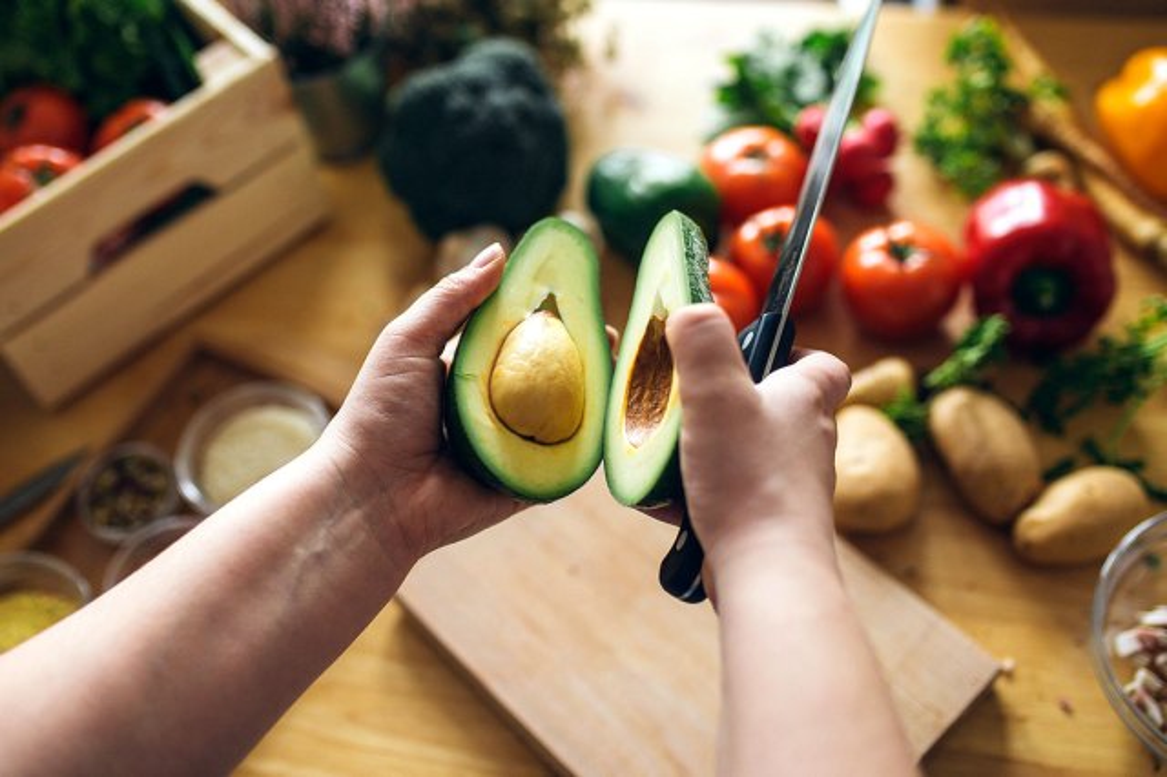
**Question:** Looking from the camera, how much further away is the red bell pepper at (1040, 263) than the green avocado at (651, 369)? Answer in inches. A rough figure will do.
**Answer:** 6

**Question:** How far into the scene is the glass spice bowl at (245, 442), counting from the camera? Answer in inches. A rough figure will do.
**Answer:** 30

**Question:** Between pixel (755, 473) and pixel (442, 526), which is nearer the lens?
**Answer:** pixel (755, 473)

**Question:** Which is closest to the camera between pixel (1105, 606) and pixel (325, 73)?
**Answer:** pixel (1105, 606)

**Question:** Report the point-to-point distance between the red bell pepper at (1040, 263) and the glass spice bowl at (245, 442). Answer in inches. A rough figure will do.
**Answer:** 17

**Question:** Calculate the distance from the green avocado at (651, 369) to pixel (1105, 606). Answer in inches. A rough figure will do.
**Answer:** 10

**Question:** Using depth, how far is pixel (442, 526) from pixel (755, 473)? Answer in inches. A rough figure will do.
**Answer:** 7

